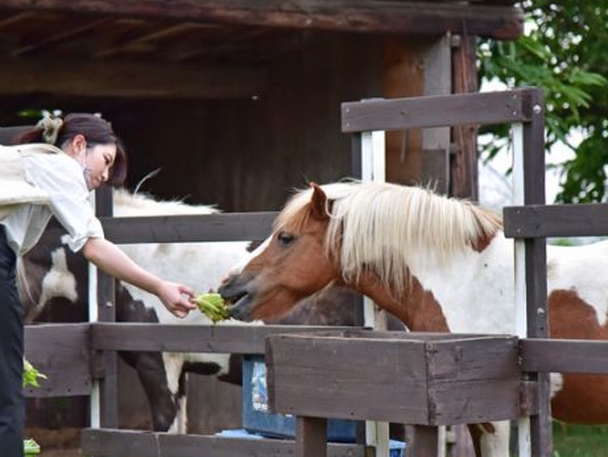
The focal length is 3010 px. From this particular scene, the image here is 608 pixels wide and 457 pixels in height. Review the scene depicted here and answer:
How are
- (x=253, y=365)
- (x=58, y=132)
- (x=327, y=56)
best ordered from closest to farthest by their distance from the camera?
(x=58, y=132) < (x=253, y=365) < (x=327, y=56)

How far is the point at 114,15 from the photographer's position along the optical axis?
17.6 meters

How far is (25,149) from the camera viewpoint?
10.4 metres

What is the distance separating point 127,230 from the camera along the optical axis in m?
14.2

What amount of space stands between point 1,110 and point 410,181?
700 centimetres

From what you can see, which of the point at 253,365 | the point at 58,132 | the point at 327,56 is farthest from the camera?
the point at 327,56

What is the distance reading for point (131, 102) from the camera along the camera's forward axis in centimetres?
2472

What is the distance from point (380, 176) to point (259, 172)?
9.99 meters

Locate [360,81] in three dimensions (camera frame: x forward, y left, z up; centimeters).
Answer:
(2020, -38, 99)

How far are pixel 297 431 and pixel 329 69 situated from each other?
10.1 m

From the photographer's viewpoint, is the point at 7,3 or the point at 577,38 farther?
the point at 577,38

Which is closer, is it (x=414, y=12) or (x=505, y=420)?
(x=505, y=420)

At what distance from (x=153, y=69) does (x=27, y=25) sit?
2.47 meters

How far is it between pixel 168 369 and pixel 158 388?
4.7 inches

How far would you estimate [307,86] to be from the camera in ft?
70.3

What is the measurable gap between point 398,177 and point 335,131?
4.42ft

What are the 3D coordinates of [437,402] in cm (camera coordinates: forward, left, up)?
(991, -44, -57)

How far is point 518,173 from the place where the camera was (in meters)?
10.8

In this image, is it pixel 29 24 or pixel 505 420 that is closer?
pixel 505 420

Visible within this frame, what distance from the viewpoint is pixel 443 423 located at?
9.89 m

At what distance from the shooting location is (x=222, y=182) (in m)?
22.9

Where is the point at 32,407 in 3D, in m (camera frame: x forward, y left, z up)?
(23.47, 2.12, -1.40)

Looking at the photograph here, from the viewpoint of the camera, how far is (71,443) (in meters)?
22.4
